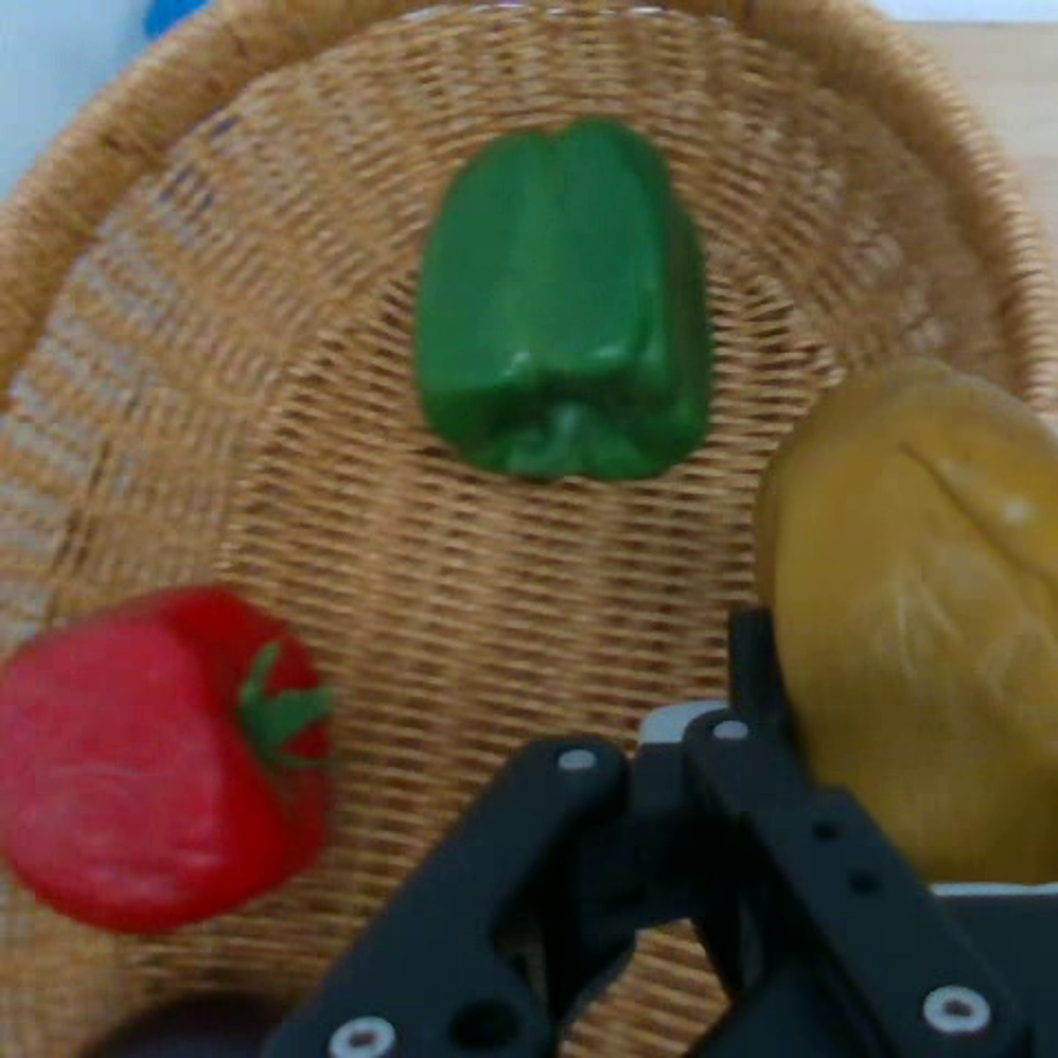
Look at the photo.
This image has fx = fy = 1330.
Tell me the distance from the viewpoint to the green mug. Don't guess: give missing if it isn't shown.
missing
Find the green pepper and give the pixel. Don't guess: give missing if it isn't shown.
(x=565, y=298)
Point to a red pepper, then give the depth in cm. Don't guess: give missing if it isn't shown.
(x=153, y=748), 28.2 cm
